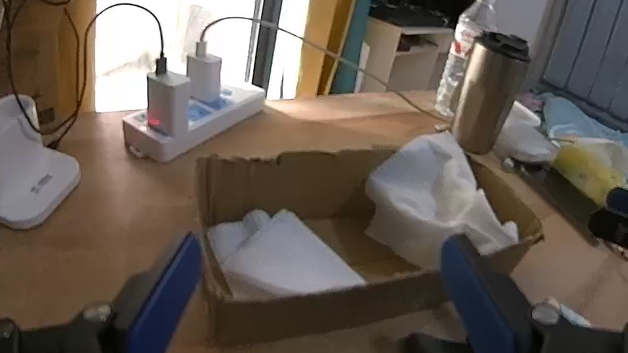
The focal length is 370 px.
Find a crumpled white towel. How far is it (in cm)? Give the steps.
Position in the image: (432, 200)
Edge pixels: (386, 247), (477, 182)
Span in the image = sqrt((477 - 386)**2 + (247 - 182)**2) = 112 px
Real span ~ 9.5 cm
Distance = focal length * real span / span in the image = 370 * 9.5 / 112 = 31.4 cm
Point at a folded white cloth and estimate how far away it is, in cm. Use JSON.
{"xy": [285, 254], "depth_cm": 25.9}
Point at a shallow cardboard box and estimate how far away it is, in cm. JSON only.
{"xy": [321, 314], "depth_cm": 20.5}
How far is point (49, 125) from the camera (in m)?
0.350
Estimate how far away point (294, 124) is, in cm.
48.9
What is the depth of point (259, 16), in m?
1.271
